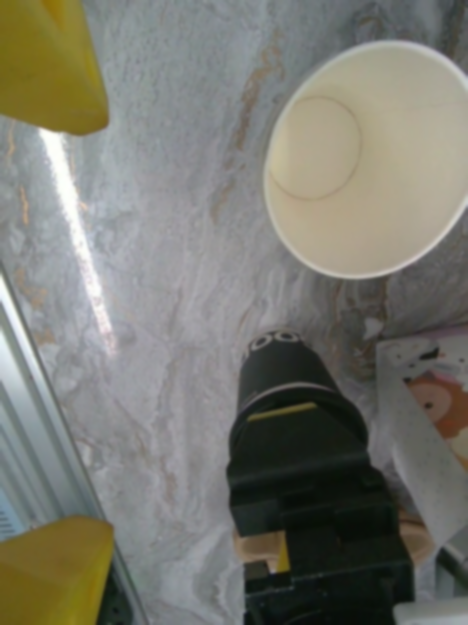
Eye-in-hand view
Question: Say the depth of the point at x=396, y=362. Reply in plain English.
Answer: The point at x=396, y=362 sits 310 mm from the camera.

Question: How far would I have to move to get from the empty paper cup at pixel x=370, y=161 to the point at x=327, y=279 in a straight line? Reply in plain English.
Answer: The real-world distance between the empty paper cup at pixel x=370, y=161 and the point at x=327, y=279 is approximately 101 mm.

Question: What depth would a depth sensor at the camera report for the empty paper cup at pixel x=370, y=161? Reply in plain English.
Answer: The camera depth at the empty paper cup at pixel x=370, y=161 is 232 mm.

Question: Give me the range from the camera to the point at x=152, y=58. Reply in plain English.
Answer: The z-distance from the camera to the point at x=152, y=58 is 235 mm.

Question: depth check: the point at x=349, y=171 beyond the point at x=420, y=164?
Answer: yes

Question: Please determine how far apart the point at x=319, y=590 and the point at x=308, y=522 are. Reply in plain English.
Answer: Straight-line distance, the point at x=319, y=590 to the point at x=308, y=522: 22 mm.

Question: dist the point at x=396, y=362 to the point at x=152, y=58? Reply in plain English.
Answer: The segment joining the point at x=396, y=362 and the point at x=152, y=58 has a length of 279 mm.

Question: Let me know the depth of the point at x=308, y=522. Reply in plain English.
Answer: In camera coordinates, the point at x=308, y=522 has a depth of 148 mm.

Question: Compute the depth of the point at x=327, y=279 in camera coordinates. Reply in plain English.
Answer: The photo places the point at x=327, y=279 at a depth of 310 mm.

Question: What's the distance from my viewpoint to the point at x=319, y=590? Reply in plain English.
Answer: The range from the camera to the point at x=319, y=590 is 136 mm.

